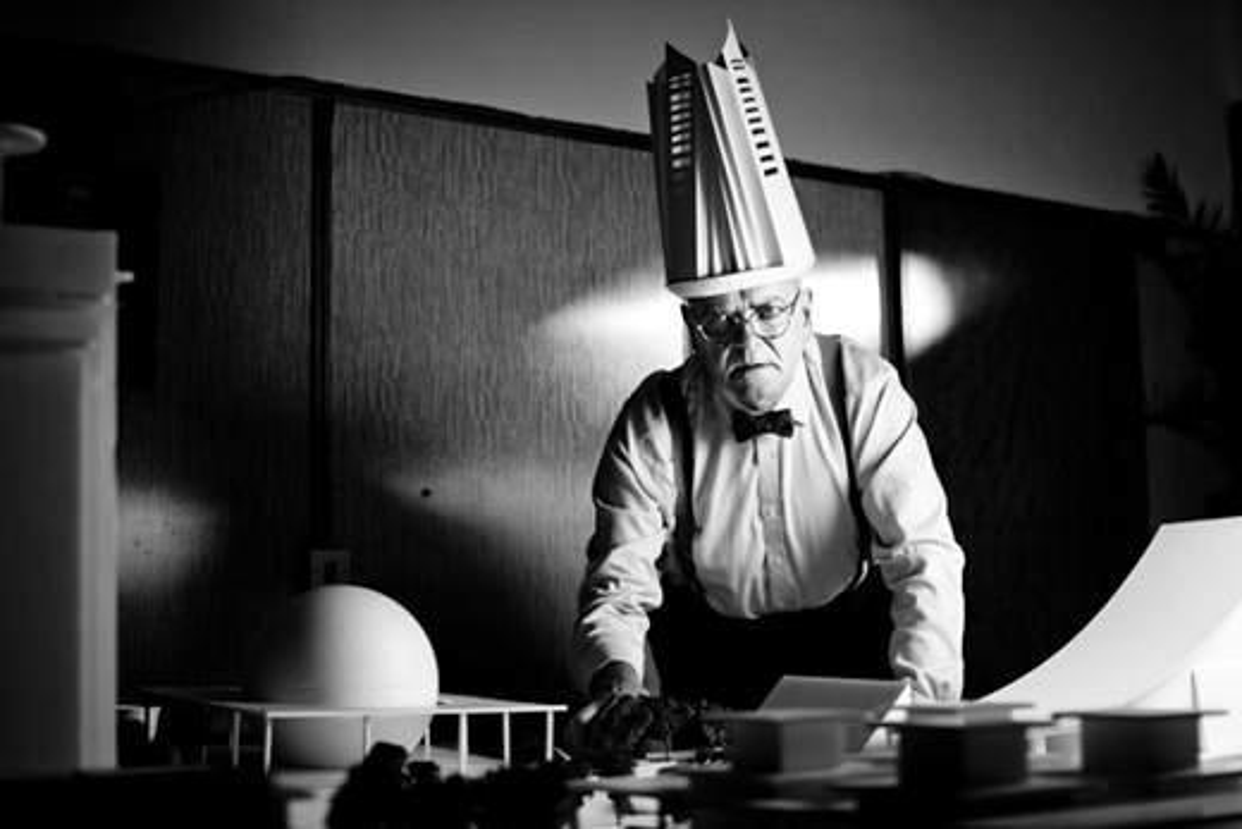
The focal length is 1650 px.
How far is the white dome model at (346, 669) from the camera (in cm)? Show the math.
Opposite edges: (255, 679), (440, 679)
True span ≈ 17.7 cm
Apparent span = 440 − 255 = 185 px
Distance = focal length × true span / apparent span = 1650 × 17.7 / 185 = 157.9 cm
